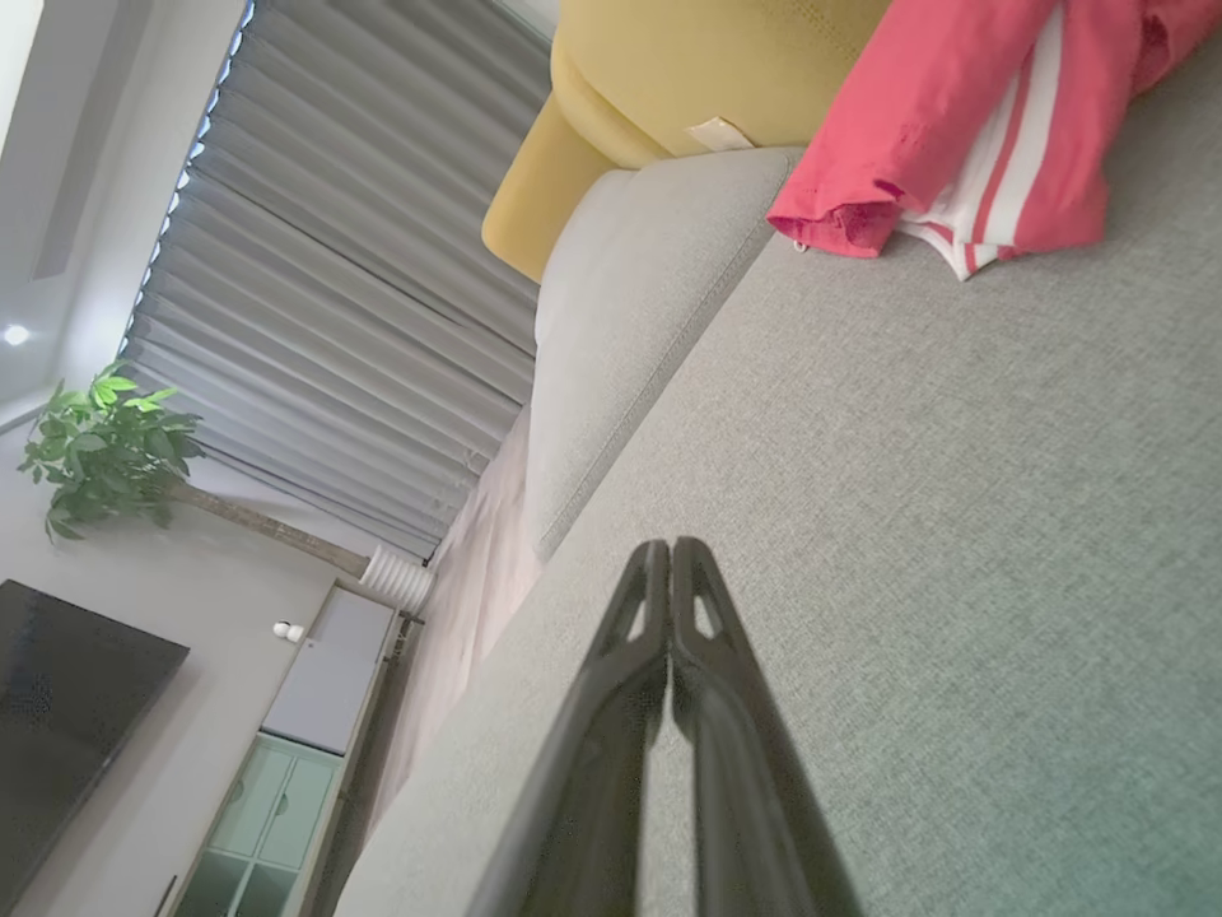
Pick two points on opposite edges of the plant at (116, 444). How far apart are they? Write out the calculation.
Real size ≈ 78.3 cm
Endpoints: (69, 537), (143, 392)
Size in pixels = √((143 - 69)² + (537 - 392)²) = 163 px
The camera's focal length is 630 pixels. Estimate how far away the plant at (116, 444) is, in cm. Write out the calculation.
Distance = focal length · real size / size in pixels = 630 · 78.3 / 163 = 302.6 cm
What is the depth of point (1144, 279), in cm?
16.0
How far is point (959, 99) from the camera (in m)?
0.178
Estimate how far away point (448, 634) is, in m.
2.647
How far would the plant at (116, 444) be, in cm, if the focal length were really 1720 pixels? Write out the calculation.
Distance = focal length · real size / size in pixels = 1720 · 78.3 / 163 = 826.2 cm
